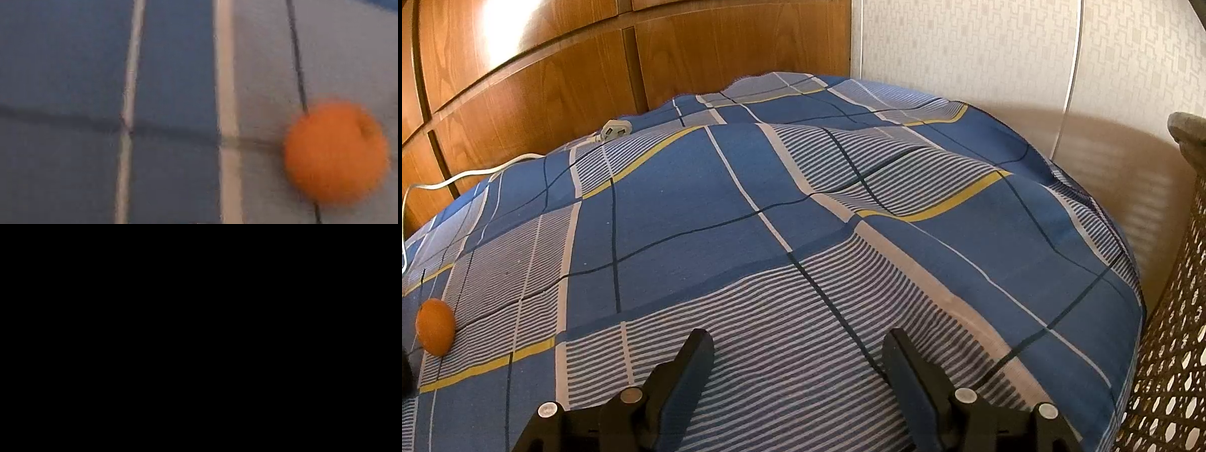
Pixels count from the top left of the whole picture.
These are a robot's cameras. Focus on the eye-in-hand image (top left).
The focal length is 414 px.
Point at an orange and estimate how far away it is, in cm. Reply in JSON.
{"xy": [335, 153], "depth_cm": 13.9}
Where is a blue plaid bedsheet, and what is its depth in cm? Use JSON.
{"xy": [50, 34], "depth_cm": 15.4}
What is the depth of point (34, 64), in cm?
14.7
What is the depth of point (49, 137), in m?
0.138
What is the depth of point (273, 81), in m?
0.180
